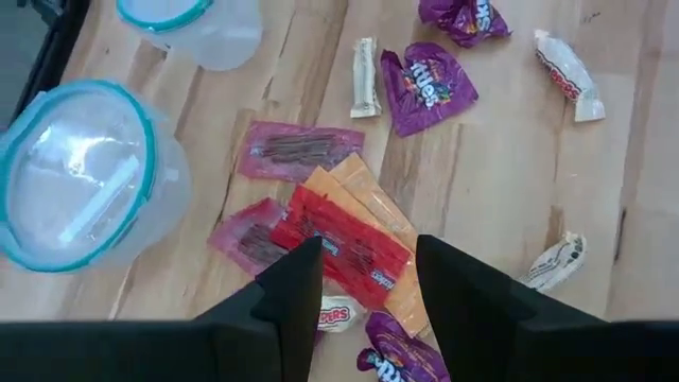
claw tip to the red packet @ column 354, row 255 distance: 0.177 m
